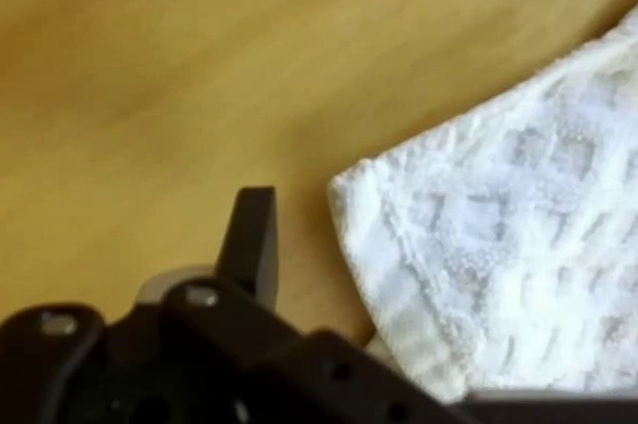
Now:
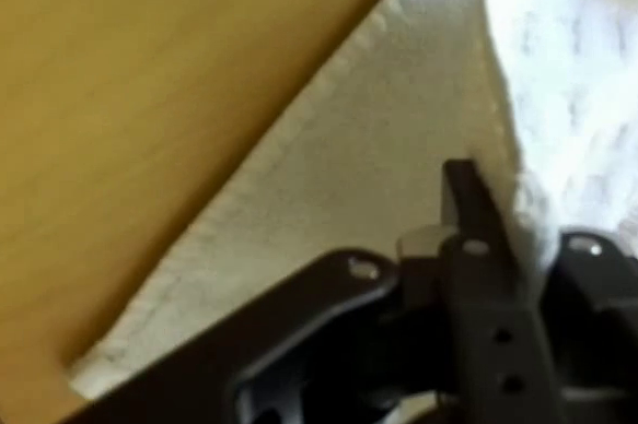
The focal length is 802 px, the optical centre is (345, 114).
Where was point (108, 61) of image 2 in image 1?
hidden
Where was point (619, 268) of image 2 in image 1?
on the gripper
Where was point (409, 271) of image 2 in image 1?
on the gripper
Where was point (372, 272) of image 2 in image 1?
on the gripper
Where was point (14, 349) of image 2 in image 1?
out of view
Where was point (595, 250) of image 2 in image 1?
on the gripper
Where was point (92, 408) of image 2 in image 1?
on the gripper
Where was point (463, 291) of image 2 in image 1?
on the gripper
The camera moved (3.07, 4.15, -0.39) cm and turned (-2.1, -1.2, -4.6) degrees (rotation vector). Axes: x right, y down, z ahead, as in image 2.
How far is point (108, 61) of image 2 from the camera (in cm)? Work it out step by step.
In image 1: hidden, so can't triangulate
Depth ≈ 19.0 cm
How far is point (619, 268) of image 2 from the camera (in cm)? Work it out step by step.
In image 1: it moves with the camera, so can't triangulate
Depth ≈ 12.2 cm
